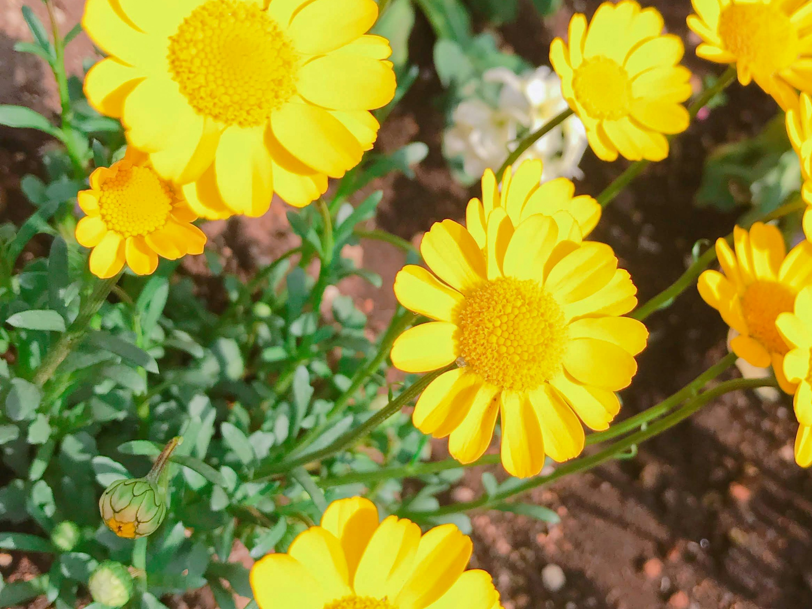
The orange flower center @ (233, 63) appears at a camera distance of 17.9 cm.
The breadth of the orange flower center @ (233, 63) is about 1.8 cm.
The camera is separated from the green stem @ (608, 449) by 21.9 cm.
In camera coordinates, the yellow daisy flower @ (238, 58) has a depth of 17.9 cm.
